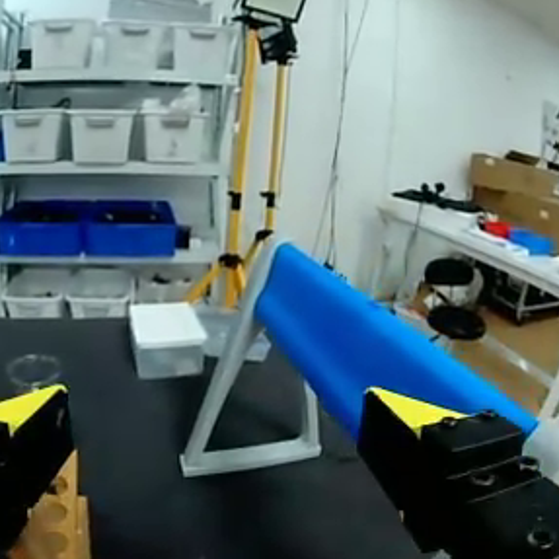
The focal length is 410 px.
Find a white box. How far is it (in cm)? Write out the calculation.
Position in the image: (168, 337)
Edge pixels: (133, 344), (205, 337)
Apparent size = sqrt((205 - 133)^2 + (344 - 337)^2) = 72 px
True size ≈ 10.5 cm
Depth = focal length * true size / apparent size = 410 * 10.5 / 72 = 59.8 cm
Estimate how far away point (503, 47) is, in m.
2.656
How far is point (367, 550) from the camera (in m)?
0.298
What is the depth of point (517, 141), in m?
2.940
